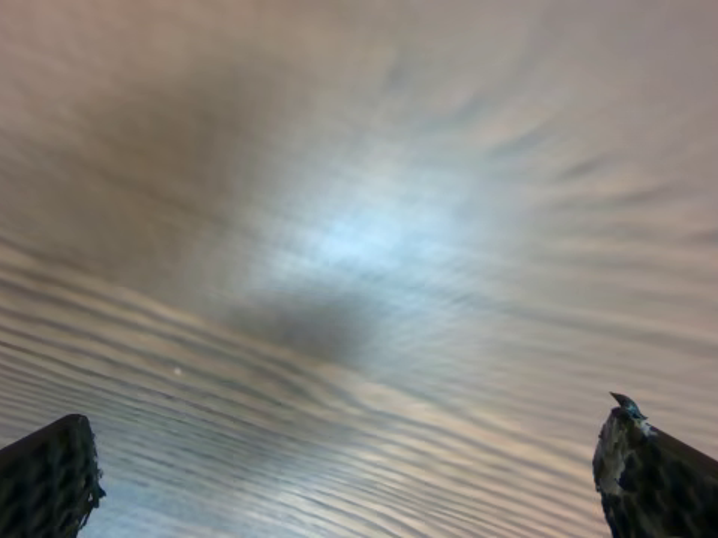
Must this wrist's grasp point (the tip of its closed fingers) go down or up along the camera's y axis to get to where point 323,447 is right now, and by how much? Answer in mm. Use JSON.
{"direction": "down", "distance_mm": 38}

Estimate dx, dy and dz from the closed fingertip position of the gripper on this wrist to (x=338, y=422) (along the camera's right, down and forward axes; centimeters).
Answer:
(-0.2, 2.8, 10.2)

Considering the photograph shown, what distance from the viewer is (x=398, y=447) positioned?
20.3 centimetres

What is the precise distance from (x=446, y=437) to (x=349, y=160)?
12.2 centimetres

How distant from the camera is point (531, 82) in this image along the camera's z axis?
0.680 feet

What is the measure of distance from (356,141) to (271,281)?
6.5 cm

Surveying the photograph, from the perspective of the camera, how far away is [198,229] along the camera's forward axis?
0.591ft

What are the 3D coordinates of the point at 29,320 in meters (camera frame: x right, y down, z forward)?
(-0.120, 0.019, 0.168)

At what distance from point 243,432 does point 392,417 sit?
61mm

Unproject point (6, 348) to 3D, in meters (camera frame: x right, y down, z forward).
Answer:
(-0.128, 0.029, 0.167)

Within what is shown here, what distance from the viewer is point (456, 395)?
0.681 feet

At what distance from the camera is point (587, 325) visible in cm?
22.0

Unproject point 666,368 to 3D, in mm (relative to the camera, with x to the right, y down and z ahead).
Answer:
(141, 46, 230)

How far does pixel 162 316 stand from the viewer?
0.587 feet

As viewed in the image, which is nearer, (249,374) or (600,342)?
(249,374)

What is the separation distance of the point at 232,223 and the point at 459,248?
0.093m

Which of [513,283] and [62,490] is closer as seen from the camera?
[62,490]

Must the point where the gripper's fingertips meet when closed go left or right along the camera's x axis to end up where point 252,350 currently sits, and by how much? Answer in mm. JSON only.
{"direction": "left", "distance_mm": 35}

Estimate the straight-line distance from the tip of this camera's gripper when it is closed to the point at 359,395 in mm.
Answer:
105

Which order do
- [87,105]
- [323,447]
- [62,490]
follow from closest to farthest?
1. [62,490]
2. [87,105]
3. [323,447]

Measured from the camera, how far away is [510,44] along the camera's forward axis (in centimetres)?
20.4

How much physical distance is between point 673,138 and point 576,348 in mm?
104

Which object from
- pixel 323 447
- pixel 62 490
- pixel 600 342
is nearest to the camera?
pixel 62 490

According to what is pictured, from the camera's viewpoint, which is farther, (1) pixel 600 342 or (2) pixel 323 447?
(1) pixel 600 342

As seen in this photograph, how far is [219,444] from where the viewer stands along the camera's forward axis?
187mm

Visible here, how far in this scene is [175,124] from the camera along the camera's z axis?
176mm

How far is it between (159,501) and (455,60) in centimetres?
21.1
